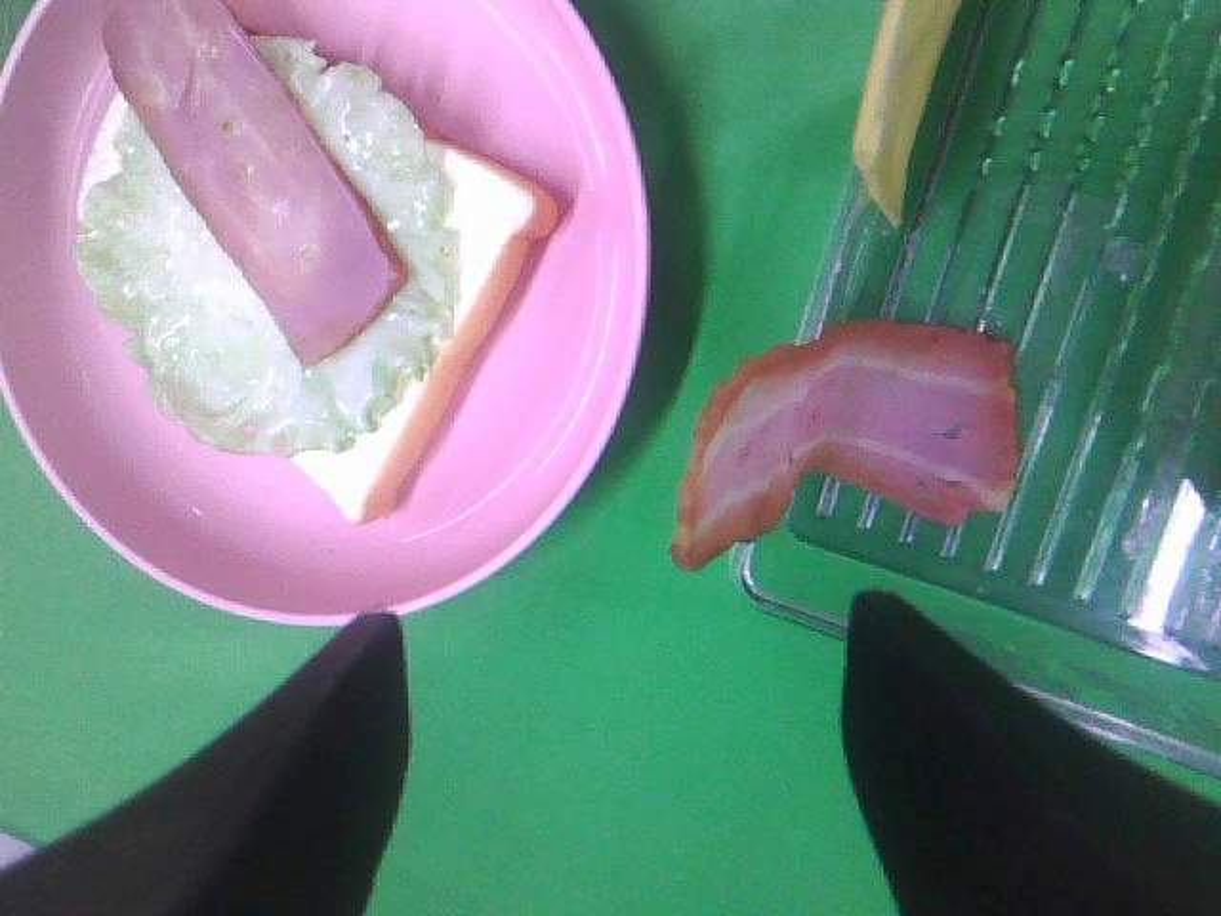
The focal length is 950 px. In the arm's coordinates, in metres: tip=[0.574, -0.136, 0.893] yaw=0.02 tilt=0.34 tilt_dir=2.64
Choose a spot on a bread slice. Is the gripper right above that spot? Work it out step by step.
Bread slice: pixel (502, 210)
Where the gripper would land: (693, 538)
Offset right in the image ~ -0.069 m
Offset up in the image ~ 0.059 m
Image right, in the arm's axes = (cos(yaw), sin(yaw)) = (cos(0.02), sin(0.02)) = (1.000, 0.020)
Image up, in the arm's axes = (-sin(yaw), cos(yaw)) = (-0.020, 1.000)
Move = offset right * image right + offset up * image up = -0.069 * (1.000, 0.020) + 0.059 * (-0.020, 1.000) = (-0.070, 0.058) m
New position = tip + move = (0.574, -0.136) + (-0.070, 0.058) = (0.504, -0.078) m
Length of the move = sqrt((-0.070)**2 + 0.058**2) = 0.091 m
Lined up (within 0.02 m)? 0.091 >= 0.02, so no
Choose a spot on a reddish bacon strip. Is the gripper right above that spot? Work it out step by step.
Reddish bacon strip: pixel (884, 405)
Where the gripper would land: (693, 538)
Offset right in the image ~ 0.032 m
Offset up in the image ~ 0.011 m
Image right, in the arm's axes = (cos(yaw), sin(yaw)) = (cos(0.02), sin(0.02)) = (1.000, 0.020)
Image up, in the arm's axes = (-sin(yaw), cos(yaw)) = (-0.020, 1.000)
Move = offset right * image right + offset up * image up = 0.032 * (1.000, 0.020) + 0.011 * (-0.020, 1.000) = (0.032, 0.012) m
New position = tip + move = (0.574, -0.136) + (0.032, 0.012) = (0.606, -0.124) m
Length of the move = sqrt(0.032**2 + 0.012**2) = 0.034 m
Lined up (within 0.02 m)? 0.034 >= 0.02, so no
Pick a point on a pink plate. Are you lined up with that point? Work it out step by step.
Pink plate: pixel (506, 77)
Where the gripper would land: (693, 538)
Offset right in the image ~ -0.074 m
Offset up in the image ~ 0.096 m
Image right, in the arm's axes = (cos(yaw), sin(yaw)) = (cos(0.02), sin(0.02)) = (1.000, 0.020)
Image up, in the arm's axes = (-sin(yaw), cos(yaw)) = (-0.020, 1.000)
Move = offset right * image right + offset up * image up = -0.074 * (1.000, 0.020) + 0.096 * (-0.020, 1.000) = (-0.076, 0.095) m
New position = tip + move = (0.574, -0.136) + (-0.076, 0.095) = (0.498, -0.041) m
Length of the move = sqrt((-0.076)**2 + 0.095**2) = 0.122 m
Lined up (within 0.02 m)? 0.122 >= 0.02, so no
